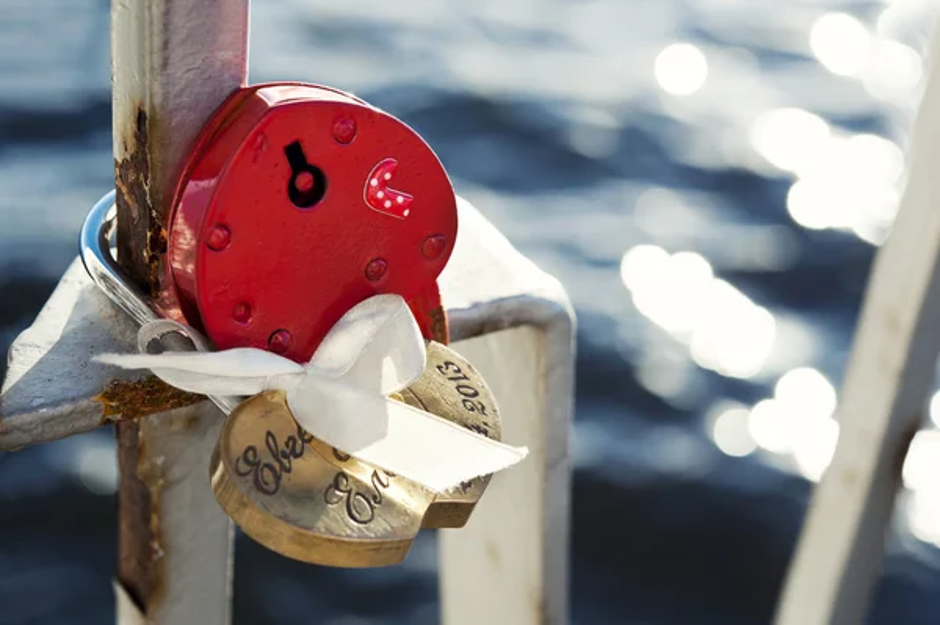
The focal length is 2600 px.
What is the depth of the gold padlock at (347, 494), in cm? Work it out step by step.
Edges: (220, 438), (501, 438)
Actual span: about 6.2 cm
Apparent span = 501 - 220 = 281 px
Depth = focal length * actual span / apparent span = 2600 * 6.2 / 281 = 57.4 cm
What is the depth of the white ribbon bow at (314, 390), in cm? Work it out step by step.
Edges: (94, 357), (526, 455)
Actual span: about 9.9 cm
Apparent span = sqrt((526 - 94)^2 + (455 - 357)^2) = 443 px
Depth = focal length * actual span / apparent span = 2600 * 9.9 / 443 = 58.1 cm
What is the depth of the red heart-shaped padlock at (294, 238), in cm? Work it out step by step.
Edges: (170, 221), (457, 221)
Actual span: about 6.4 cm
Apparent span = 457 - 170 = 287 px
Depth = focal length * actual span / apparent span = 2600 * 6.4 / 287 = 58.0 cm
